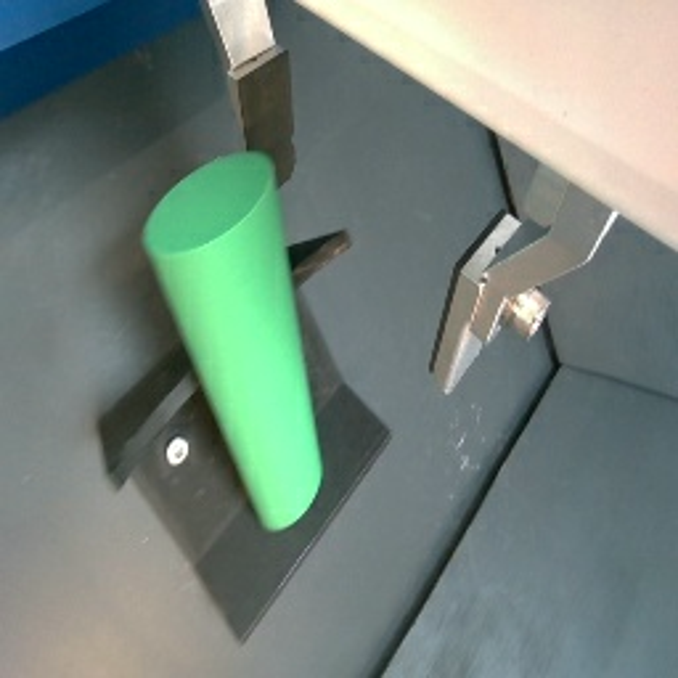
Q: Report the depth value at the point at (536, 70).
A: 71 millimeters
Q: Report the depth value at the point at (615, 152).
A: 68 millimeters
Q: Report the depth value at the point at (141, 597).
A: 215 millimeters
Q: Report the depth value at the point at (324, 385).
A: 262 millimeters
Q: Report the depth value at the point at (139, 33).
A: 195 millimeters
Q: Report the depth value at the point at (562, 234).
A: 92 millimeters
